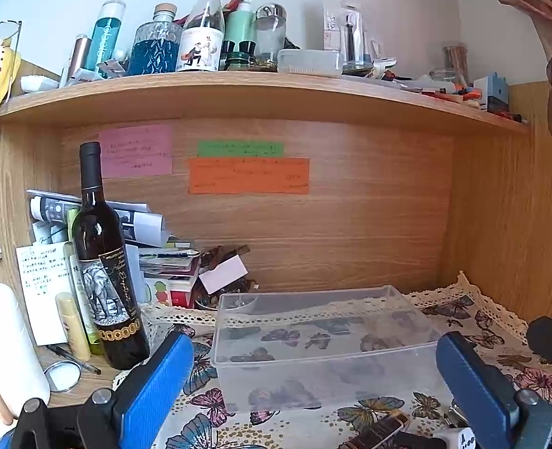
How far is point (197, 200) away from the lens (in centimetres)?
49.2

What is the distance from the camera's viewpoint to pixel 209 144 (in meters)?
0.473

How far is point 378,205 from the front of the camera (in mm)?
536

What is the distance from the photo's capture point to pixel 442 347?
87 mm

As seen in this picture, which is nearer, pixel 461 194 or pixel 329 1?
pixel 329 1

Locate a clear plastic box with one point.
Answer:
[338,318]

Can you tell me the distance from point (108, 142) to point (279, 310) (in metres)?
0.413

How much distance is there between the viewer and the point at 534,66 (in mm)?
302

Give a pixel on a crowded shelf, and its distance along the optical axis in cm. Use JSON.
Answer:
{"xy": [267, 90], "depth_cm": 28.6}

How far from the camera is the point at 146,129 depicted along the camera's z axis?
1.477 ft

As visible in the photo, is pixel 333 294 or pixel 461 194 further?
pixel 461 194

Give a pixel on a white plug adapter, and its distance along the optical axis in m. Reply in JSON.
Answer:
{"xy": [465, 448], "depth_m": 0.156}

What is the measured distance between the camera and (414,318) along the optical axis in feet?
1.107

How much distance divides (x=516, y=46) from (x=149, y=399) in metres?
0.676

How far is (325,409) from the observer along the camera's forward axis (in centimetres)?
26.5

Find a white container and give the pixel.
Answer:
(5, 347)

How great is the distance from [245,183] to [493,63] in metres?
0.553

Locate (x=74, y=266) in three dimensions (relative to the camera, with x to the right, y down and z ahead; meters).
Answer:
(-0.277, 0.049, 0.326)

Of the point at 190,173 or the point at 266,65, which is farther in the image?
the point at 190,173

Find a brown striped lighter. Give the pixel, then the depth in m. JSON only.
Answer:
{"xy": [374, 438], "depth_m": 0.209}

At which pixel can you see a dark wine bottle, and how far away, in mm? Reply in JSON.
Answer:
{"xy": [107, 276], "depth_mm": 302}

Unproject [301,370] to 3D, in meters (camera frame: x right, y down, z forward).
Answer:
(0.021, 0.137, 0.252)

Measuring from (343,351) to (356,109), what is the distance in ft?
1.090
